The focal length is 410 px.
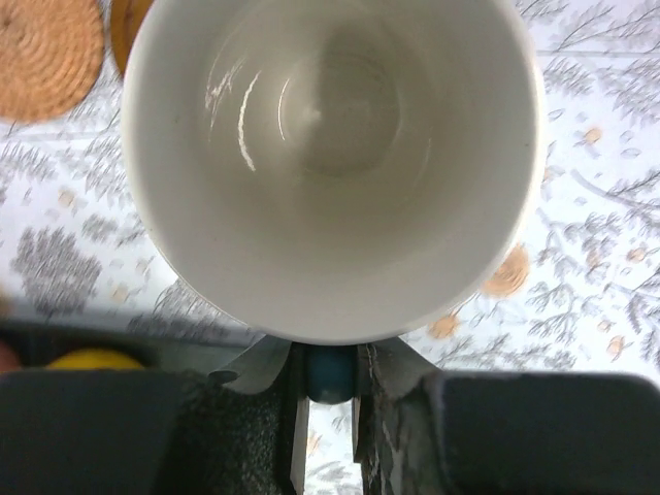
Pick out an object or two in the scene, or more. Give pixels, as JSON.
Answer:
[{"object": "blue cup", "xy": [330, 156]}]

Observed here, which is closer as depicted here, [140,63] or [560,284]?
[140,63]

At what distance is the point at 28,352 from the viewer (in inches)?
11.06

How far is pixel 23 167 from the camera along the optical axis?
10.09 inches

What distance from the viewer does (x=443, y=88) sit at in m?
0.10

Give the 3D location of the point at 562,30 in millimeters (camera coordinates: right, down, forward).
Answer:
(140, -136, 244)

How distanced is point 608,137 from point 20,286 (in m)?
0.40

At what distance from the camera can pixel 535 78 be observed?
73 mm

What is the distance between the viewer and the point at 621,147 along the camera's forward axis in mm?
259

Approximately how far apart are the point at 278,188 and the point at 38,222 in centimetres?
22.9

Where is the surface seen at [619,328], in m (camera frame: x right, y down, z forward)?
(0.205, 0.055, 0.286)

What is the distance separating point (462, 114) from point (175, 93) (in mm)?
64

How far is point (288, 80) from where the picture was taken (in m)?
0.12

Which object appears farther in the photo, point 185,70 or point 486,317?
point 486,317

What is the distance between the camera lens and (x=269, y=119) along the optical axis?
121mm

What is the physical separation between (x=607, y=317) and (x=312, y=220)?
0.877ft

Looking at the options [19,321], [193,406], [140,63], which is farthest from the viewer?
[19,321]

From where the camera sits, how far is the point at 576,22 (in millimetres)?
243
